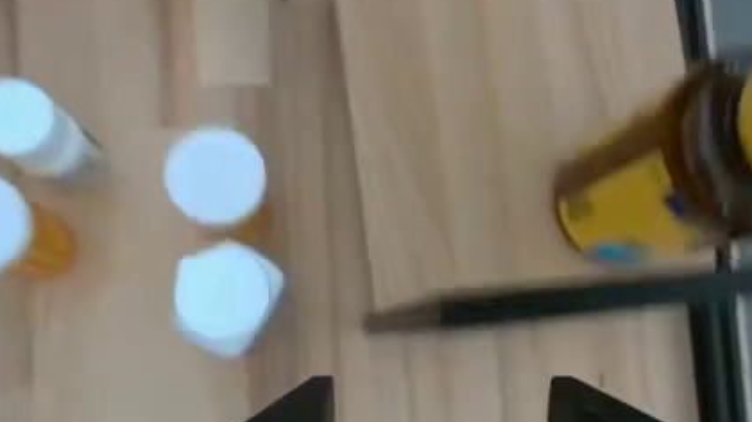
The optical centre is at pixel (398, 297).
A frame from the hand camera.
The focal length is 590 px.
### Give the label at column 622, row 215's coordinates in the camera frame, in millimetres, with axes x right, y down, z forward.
[101, -37, 257]

